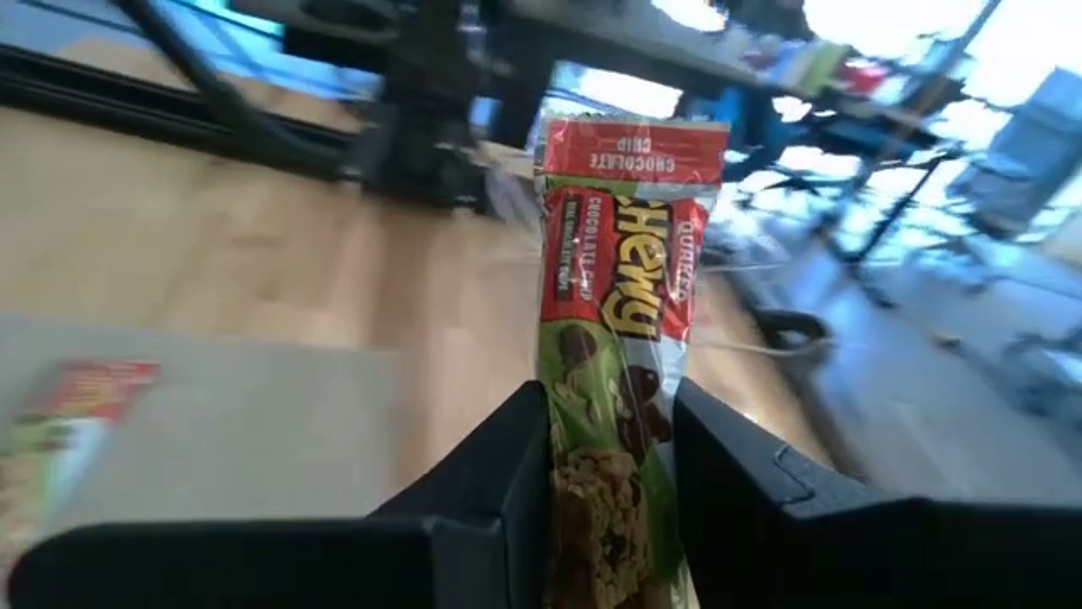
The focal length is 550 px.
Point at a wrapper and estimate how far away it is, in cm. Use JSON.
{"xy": [629, 178], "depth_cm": 11.2}
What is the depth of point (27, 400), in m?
0.28
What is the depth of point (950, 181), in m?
3.19
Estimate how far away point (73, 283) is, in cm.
34.8
